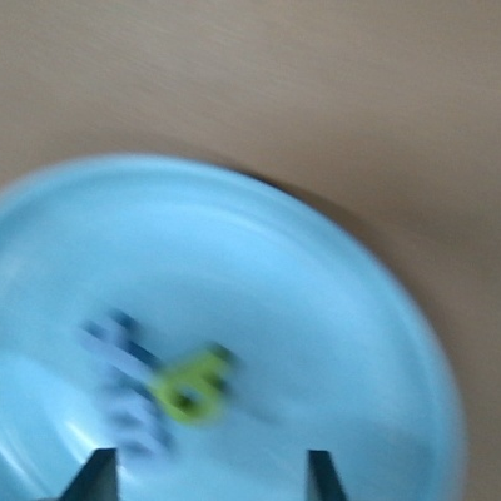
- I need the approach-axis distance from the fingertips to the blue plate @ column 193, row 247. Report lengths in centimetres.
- 1.1 centimetres
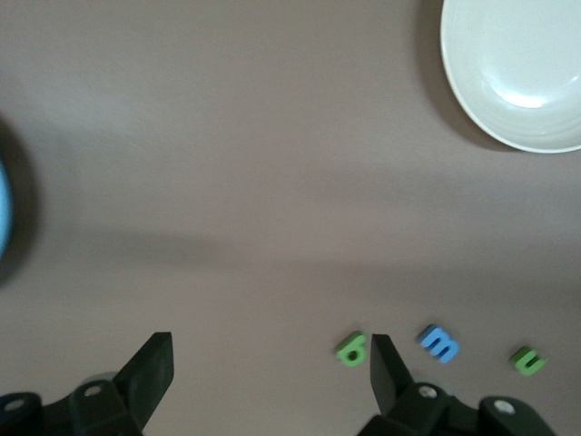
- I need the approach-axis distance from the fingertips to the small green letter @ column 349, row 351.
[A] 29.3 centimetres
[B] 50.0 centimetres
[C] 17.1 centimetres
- C
